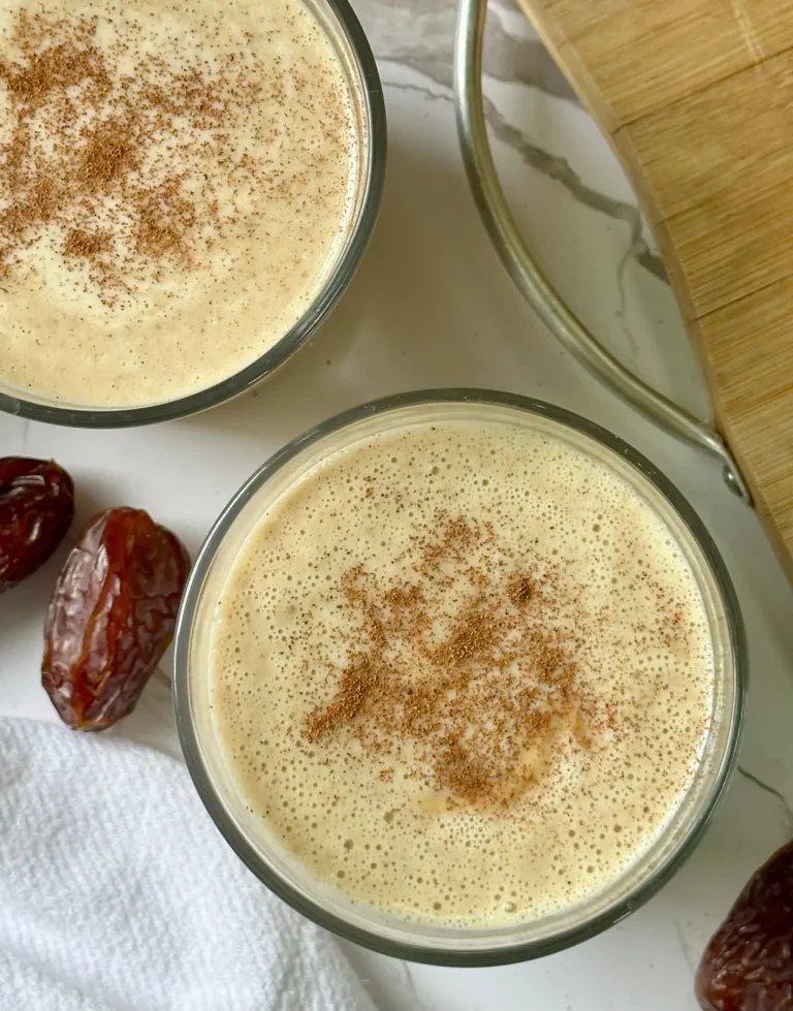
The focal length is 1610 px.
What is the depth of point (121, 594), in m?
0.269
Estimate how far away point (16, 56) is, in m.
0.258
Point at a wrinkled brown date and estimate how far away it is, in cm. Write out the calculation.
Position in the image: (112, 617)
Opposite edges: (76, 728), (145, 513)
Size in pixels = √((145 − 76)² + (728 − 513)²) = 226 px
True size ≈ 3.8 cm
Distance = focal length × true size / size in pixels = 1610 × 3.8 / 226 = 27.1 cm
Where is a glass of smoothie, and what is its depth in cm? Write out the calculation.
Position in the image: (461, 675)
Opposite edges: (295, 440), (626, 911)
Size in pixels = √((626 − 295)² + (911 − 440)²) = 576 px
True size ≈ 8.9 cm
Distance = focal length × true size / size in pixels = 1610 × 8.9 / 576 = 24.9 cm
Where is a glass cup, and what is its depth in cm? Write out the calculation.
Position in the image: (324, 893)
Opposite edges: (295, 439), (605, 926)
Size in pixels = √((605 − 295)² + (926 − 439)²) = 577 px
True size ≈ 9.0 cm
Distance = focal length × true size / size in pixels = 1610 × 9.0 / 577 = 25.1 cm
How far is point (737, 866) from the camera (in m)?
0.275
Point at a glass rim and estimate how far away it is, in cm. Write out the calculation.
Position in the image: (318, 908)
Opposite edges: (384, 953), (537, 400)
Size in pixels = √((537 − 384)² + (953 − 400)²) = 574 px
True size ≈ 8.9 cm
Distance = focal length × true size / size in pixels = 1610 × 8.9 / 574 = 25.0 cm
